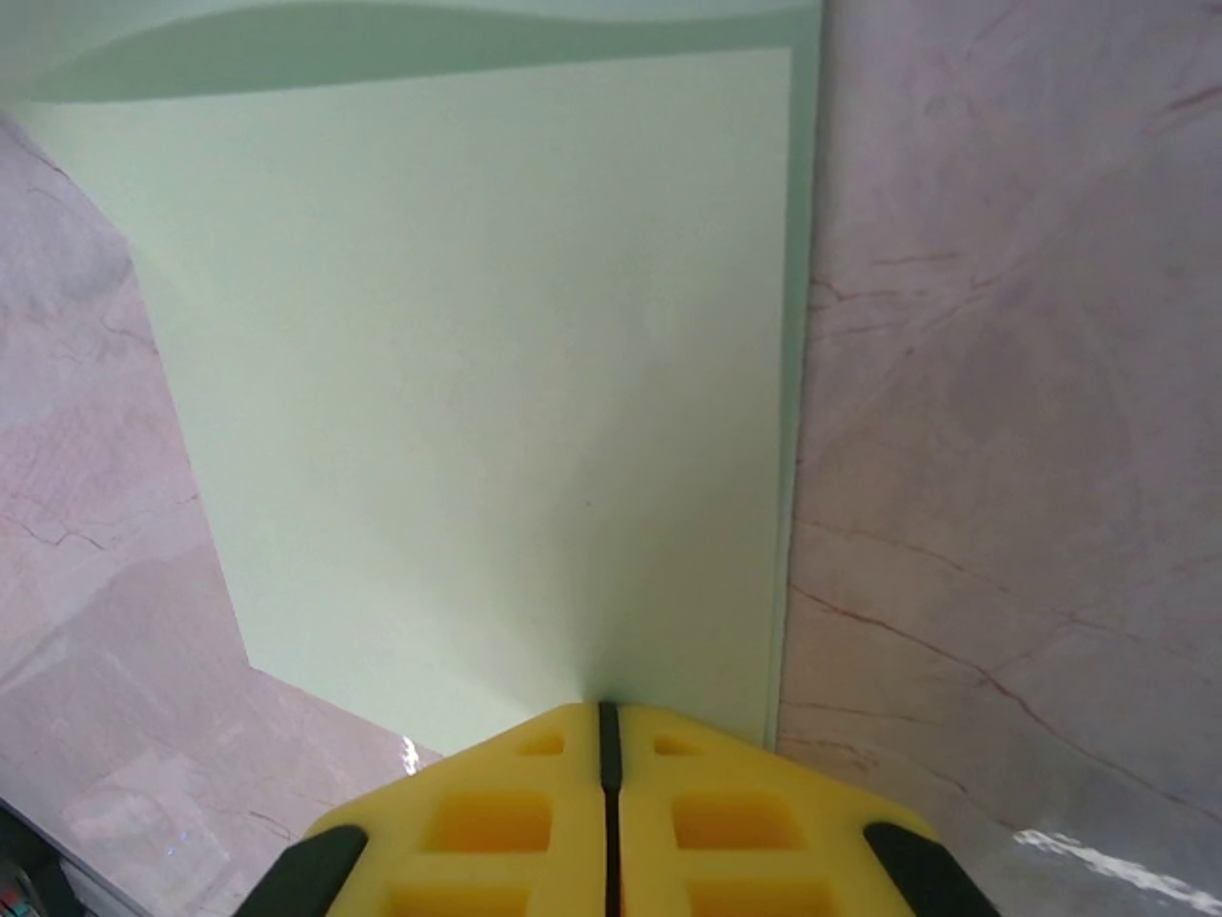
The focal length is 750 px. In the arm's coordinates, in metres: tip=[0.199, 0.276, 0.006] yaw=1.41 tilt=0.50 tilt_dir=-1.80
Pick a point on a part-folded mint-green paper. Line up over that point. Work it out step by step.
Part-folded mint-green paper: pixel (472, 258)
Going straight down, the gripper lands at: (617, 739)
Offset right in the image ≈ -0.015 m
Offset up in the image ≈ 0.058 m
Image right, in the arm's axes = (cos(yaw), sin(yaw)) = (cos(1.41), sin(1.41)) = (0.160, 0.987)
Image up, in the arm's axes = (-sin(yaw), cos(yaw)) = (-0.987, 0.160)
Move = offset right * image right + offset up * image up = -0.015 * (0.160, 0.987) + 0.058 * (-0.987, 0.160) = (-0.060, -0.006) m
New position = tip + move = (0.199, 0.276) + (-0.060, -0.006) = (0.139, 0.270) m
Distance to move = sqrt((-0.060)^2 + (-0.006)^2) = 0.060 m
Lined up before the move (within 0.02 m)? 0.060 >= 0.02, so no
